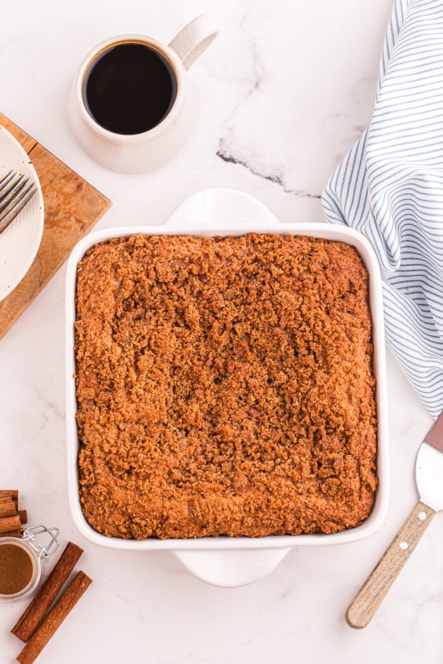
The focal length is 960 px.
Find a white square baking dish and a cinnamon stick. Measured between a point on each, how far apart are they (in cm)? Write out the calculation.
White square baking dish: at (234, 550), depth ≈ 65.9 cm
Cinnamon stick: at (48, 592), depth ≈ 71.3 cm
Gap in the image plane ≈ 14.4 cm
Depth gap = 71.3 − 65.9 = 5.4 cm
Total distance = √(gap in the image plane² + depth gap²) = √(14.4² + 5.4²) = 15.4 cm
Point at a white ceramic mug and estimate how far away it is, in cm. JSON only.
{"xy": [169, 127], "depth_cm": 69.4}
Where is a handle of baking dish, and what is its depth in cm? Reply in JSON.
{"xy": [230, 565], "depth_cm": 66.2}
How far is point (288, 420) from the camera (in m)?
0.640
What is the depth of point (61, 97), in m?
0.744
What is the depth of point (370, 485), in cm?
63.5
